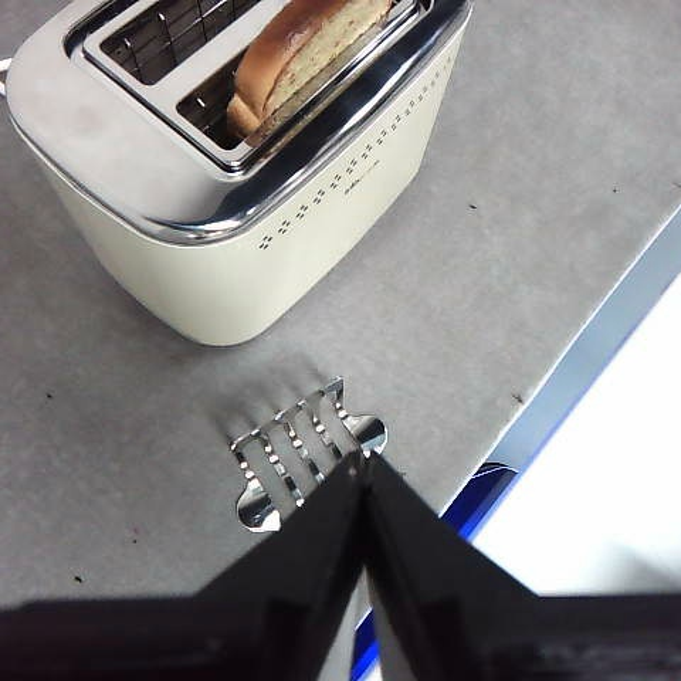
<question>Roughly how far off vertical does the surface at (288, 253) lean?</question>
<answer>0°</answer>
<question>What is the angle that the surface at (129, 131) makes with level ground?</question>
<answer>2°</answer>
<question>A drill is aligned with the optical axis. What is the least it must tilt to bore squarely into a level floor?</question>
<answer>20°</answer>
